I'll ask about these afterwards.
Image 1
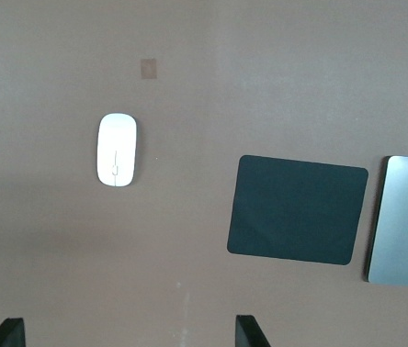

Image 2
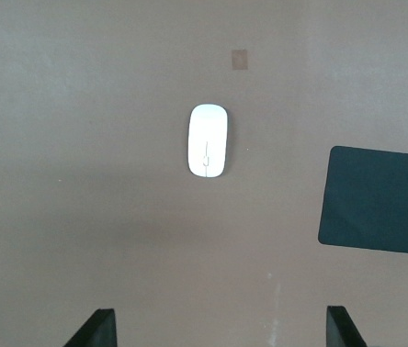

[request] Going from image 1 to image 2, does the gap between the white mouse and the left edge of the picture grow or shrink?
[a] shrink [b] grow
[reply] b
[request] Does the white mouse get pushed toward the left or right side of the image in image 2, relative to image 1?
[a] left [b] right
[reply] b
